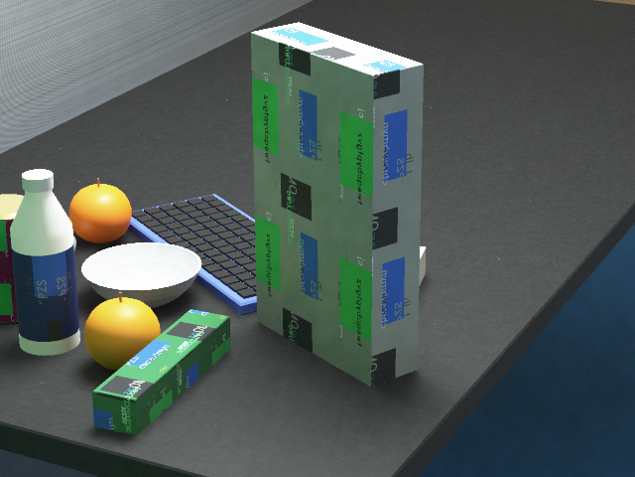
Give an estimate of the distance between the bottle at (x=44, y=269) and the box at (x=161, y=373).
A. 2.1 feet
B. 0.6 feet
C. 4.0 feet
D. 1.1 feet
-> B
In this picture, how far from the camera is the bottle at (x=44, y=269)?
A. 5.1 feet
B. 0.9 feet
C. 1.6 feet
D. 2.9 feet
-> A
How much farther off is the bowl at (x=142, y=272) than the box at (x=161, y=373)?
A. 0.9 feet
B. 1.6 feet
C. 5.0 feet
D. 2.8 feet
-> A
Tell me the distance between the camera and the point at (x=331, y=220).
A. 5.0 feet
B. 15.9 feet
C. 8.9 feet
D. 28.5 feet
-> A
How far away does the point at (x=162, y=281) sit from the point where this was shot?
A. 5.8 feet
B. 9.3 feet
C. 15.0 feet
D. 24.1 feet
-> A
